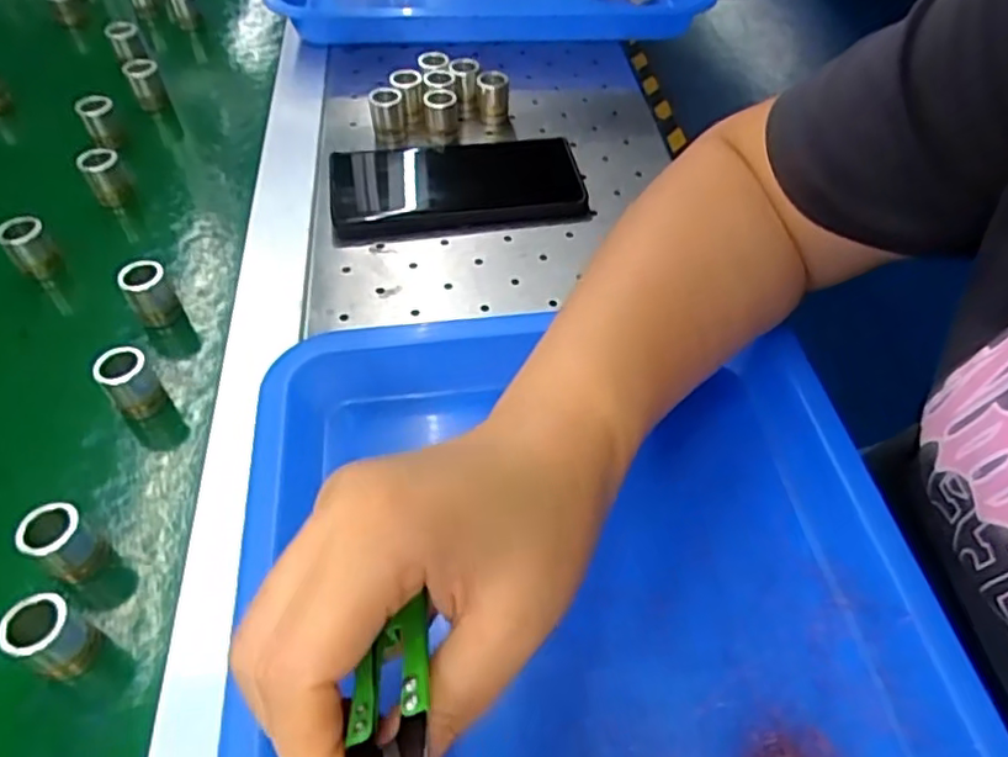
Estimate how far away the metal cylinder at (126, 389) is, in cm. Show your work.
Opposite edges: (108, 349), (153, 418)
Actual size ≈ 4.1 cm
Size in pixels = √((153 − 108)² + (418 − 349)²) = 82 px
Focal length ≈ 720 px
Depth = focal length × actual size / size in pixels = 720 × 4.1 / 82 = 36.0 cm
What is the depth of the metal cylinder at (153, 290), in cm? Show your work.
Opposite edges: (132, 261), (168, 327)
Actual size ≈ 4.1 cm
Size in pixels = √((168 − 132)² + (327 − 261)²) = 75 px
Depth = focal length × actual size / size in pixels = 720 × 4.1 / 75 = 39.4 cm
